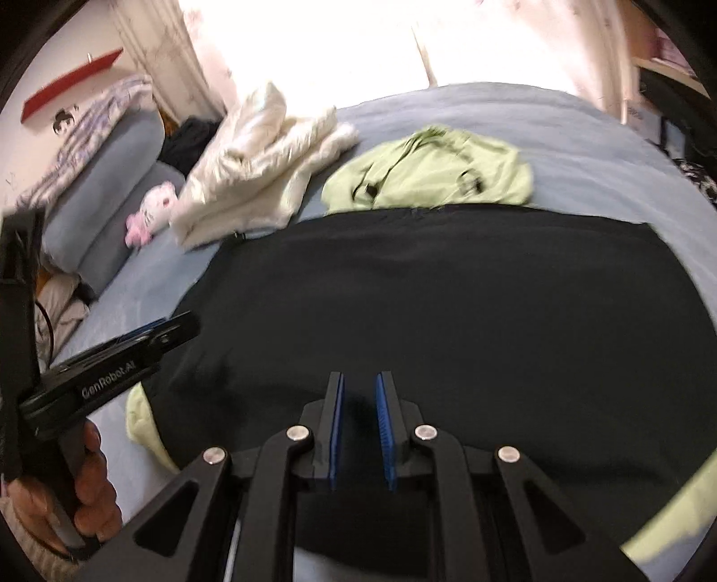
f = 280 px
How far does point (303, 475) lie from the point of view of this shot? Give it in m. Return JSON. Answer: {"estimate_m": 0.063}
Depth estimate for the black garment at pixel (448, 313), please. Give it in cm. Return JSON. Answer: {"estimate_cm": 17.7}
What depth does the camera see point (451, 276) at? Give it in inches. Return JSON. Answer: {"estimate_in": 7.7}
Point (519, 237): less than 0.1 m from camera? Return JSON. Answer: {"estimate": false}
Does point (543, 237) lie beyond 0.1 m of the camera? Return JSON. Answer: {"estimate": true}
